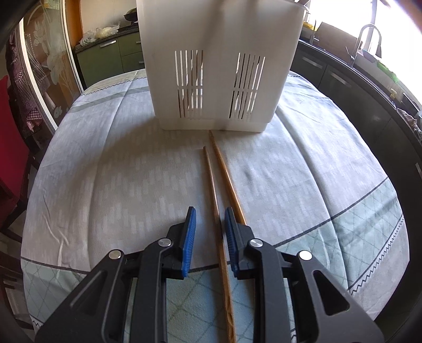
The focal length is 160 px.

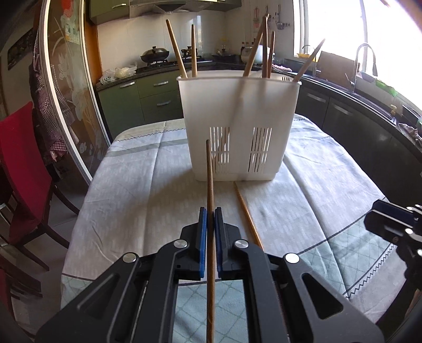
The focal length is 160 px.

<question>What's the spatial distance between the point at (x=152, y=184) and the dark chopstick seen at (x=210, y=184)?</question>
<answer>Around 15cm.</answer>
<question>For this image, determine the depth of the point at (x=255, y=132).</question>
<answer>Around 19cm.</answer>
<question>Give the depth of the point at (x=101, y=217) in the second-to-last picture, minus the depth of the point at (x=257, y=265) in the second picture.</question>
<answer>6cm.</answer>
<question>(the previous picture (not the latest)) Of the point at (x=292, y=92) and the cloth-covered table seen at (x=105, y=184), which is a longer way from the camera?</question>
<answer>The point at (x=292, y=92).</answer>
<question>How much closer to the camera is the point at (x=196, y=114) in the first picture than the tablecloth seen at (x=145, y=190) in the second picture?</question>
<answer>8cm.</answer>
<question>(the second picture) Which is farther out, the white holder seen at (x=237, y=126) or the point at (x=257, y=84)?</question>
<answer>The white holder seen at (x=237, y=126).</answer>
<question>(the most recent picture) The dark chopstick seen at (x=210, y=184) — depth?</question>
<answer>Around 14cm.</answer>
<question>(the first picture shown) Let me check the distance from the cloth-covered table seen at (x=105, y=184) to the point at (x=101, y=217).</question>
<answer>Around 4cm.</answer>
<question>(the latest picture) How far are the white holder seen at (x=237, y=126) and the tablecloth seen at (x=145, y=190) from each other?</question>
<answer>Around 17cm.</answer>
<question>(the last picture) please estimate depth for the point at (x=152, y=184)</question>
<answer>Around 26cm.</answer>
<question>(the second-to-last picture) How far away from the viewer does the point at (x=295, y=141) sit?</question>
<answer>Around 19cm.</answer>
